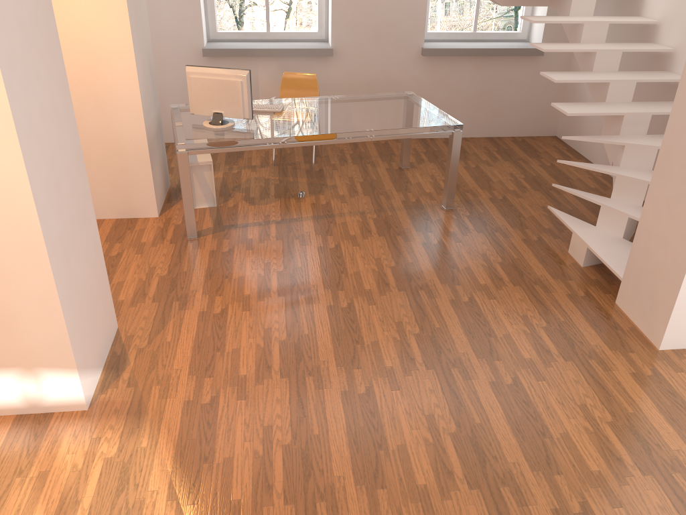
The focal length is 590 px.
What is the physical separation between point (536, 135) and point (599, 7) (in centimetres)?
150

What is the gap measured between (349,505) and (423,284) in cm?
184

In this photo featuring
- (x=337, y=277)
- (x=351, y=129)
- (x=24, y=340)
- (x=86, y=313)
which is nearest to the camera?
(x=24, y=340)

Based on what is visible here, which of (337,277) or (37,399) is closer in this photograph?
(37,399)

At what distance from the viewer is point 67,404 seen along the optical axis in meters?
2.92

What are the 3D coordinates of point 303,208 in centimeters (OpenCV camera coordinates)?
(-34, -42, 509)

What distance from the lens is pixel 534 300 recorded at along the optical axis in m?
3.90

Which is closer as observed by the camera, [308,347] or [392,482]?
[392,482]

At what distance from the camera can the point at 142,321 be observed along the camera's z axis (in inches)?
142

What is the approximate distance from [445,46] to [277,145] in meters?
2.89

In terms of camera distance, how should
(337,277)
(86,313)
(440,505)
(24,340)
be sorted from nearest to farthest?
(440,505) → (24,340) → (86,313) → (337,277)

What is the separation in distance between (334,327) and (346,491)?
1.19 m

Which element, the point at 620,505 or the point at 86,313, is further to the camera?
the point at 86,313

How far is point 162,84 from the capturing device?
20.4 ft

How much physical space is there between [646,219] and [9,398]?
3592mm

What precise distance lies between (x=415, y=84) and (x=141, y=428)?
16.0 feet

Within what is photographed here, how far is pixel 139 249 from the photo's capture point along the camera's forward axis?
4403mm

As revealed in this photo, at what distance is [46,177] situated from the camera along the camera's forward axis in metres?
2.54

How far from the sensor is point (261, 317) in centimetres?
367

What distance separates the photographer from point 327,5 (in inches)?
250

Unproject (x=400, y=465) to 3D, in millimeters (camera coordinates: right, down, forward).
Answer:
(259, 938, 2686)

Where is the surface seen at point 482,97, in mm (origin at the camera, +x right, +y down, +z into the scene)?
(1561, -1794, 6671)

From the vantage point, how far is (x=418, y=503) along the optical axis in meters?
2.51
